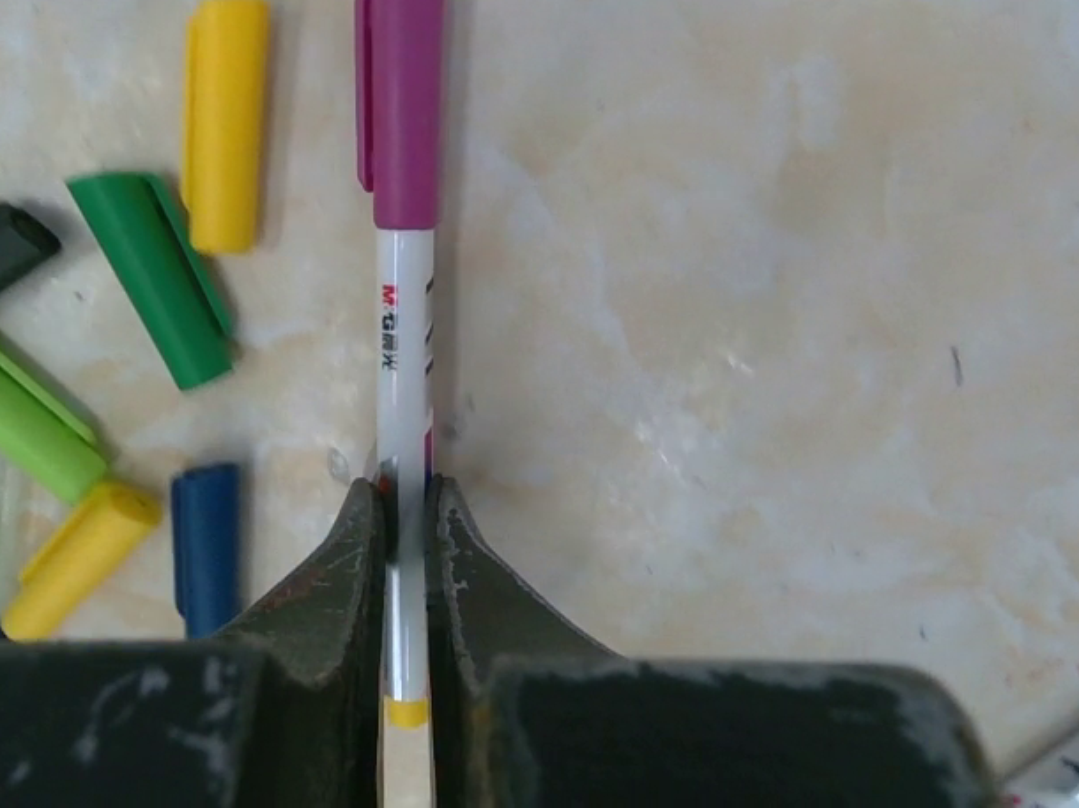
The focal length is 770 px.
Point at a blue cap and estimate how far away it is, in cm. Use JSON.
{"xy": [206, 488], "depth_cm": 14.4}
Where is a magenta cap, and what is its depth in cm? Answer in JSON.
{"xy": [398, 2], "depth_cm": 11.7}
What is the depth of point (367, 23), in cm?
12.4
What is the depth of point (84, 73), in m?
0.135
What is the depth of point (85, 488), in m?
0.147
